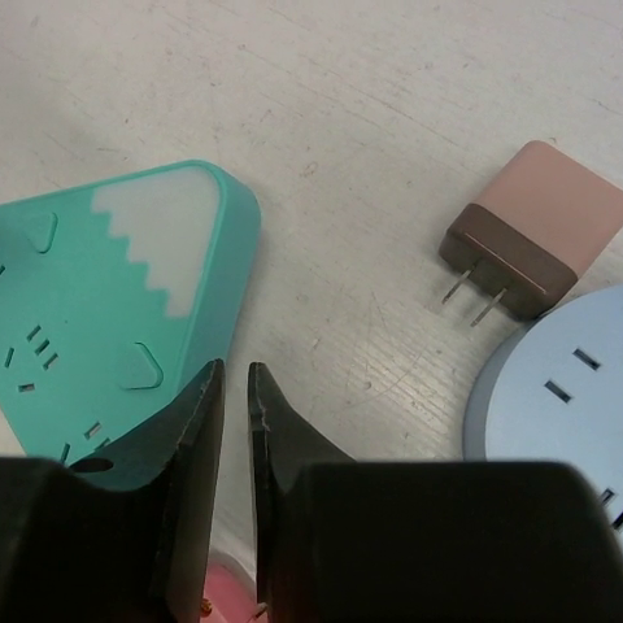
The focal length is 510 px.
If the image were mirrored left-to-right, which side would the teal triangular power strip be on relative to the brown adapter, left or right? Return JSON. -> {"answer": "right"}
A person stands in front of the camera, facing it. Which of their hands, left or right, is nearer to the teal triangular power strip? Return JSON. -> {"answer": "right"}
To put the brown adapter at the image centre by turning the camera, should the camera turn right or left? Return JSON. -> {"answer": "right"}
